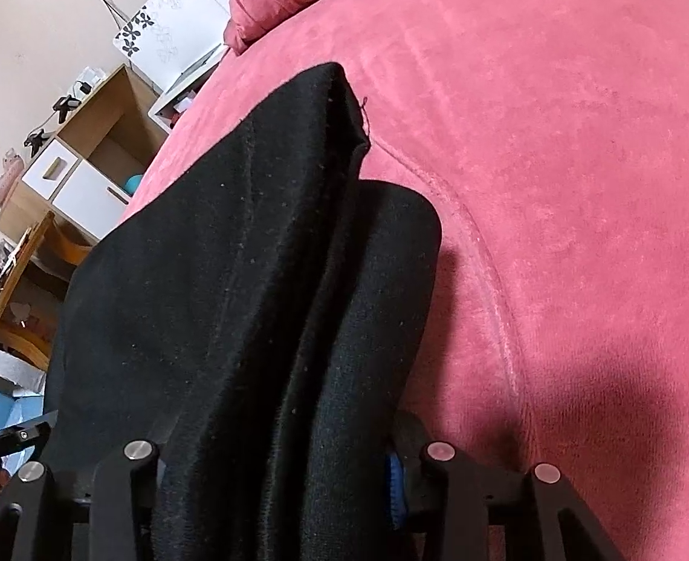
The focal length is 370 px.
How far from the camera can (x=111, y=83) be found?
1497 millimetres

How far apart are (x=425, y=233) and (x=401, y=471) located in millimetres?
73

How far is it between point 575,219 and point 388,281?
0.094 metres

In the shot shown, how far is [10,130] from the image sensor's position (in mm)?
1255

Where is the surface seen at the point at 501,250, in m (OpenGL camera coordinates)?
(0.066, 0.012, -0.145)

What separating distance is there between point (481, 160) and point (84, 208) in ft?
5.052

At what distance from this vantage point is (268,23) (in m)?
0.692

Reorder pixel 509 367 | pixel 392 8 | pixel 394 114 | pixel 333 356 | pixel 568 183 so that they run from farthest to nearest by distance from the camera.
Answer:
pixel 392 8 > pixel 394 114 > pixel 568 183 > pixel 509 367 > pixel 333 356

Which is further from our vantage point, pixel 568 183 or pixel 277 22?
pixel 277 22

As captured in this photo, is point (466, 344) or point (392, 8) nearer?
point (466, 344)

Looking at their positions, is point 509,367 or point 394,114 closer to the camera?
point 509,367

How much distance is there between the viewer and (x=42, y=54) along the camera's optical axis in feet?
4.311

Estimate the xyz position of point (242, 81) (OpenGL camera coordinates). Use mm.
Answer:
(-158, 328, -528)

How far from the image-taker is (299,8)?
26.45 inches

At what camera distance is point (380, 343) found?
9.5 centimetres

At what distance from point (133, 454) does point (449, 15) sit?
40.9 cm

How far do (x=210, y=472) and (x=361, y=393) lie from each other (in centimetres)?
4.0

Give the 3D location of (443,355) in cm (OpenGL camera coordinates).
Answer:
(3.8, -2.8, -13.4)

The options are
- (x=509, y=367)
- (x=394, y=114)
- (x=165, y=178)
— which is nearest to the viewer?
(x=509, y=367)

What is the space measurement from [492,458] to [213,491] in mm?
86

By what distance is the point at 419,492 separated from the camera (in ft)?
0.230

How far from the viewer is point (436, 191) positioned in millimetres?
180

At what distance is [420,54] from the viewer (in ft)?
0.888
